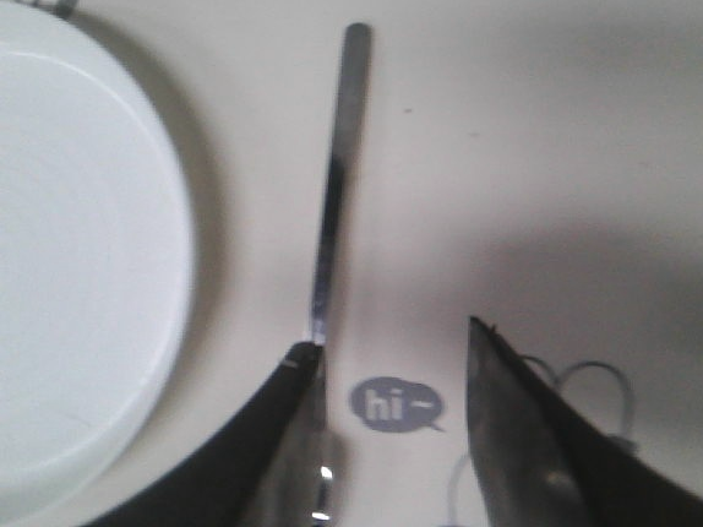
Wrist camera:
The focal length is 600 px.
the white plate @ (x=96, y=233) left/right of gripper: left
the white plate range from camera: 213 mm
